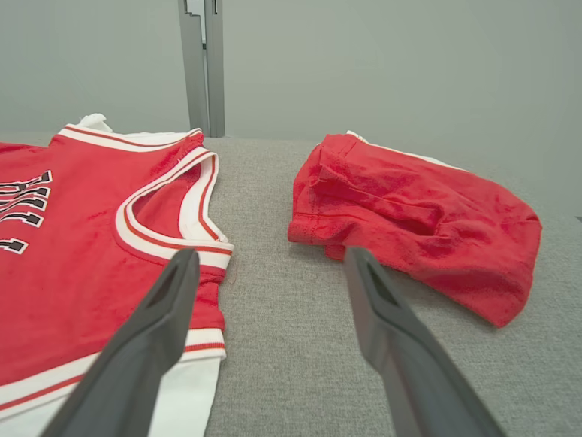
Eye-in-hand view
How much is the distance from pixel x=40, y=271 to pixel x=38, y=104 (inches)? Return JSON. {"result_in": 20.9}
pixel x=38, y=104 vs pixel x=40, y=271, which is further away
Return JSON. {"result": "pixel x=38, y=104"}
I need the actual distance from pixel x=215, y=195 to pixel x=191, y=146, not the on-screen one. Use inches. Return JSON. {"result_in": 2.2}
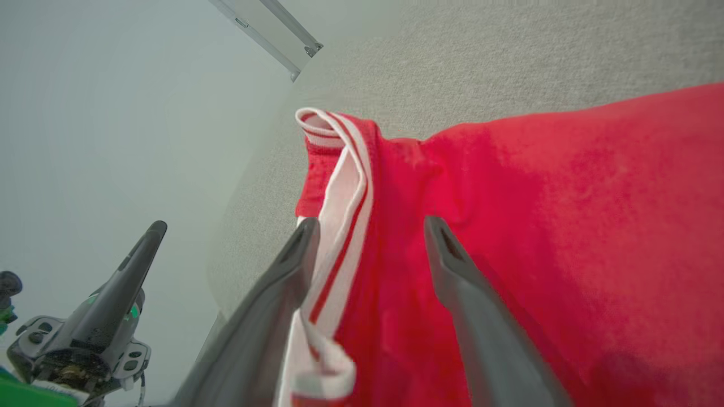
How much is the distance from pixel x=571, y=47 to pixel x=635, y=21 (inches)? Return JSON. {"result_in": 1.2}
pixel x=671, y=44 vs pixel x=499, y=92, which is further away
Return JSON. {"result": "pixel x=499, y=92"}
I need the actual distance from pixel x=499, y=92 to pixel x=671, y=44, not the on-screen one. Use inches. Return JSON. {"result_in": 3.3}
